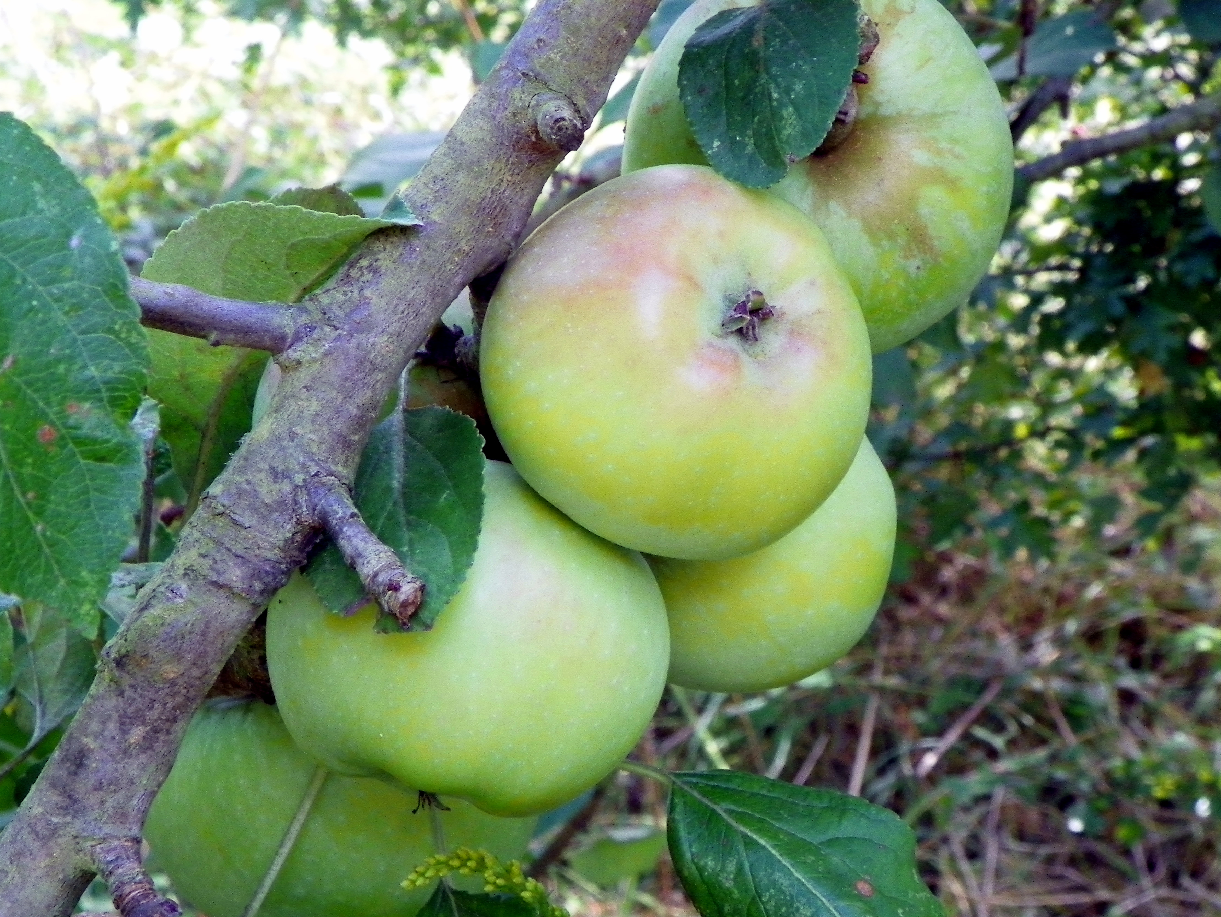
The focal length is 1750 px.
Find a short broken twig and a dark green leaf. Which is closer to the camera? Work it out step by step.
Short broken twig: pixel (365, 550), depth ≈ 31.3 cm
Dark green leaf: pixel (415, 508), depth ≈ 35.0 cm
Comparison: 31.3 < 35.0
Closer to the camera: short broken twig
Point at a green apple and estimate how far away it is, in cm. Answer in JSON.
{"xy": [484, 667], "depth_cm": 35.0}
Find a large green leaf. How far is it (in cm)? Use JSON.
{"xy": [245, 274], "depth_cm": 35.9}
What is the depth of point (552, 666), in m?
0.357
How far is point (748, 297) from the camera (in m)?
0.363
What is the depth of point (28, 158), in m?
0.296
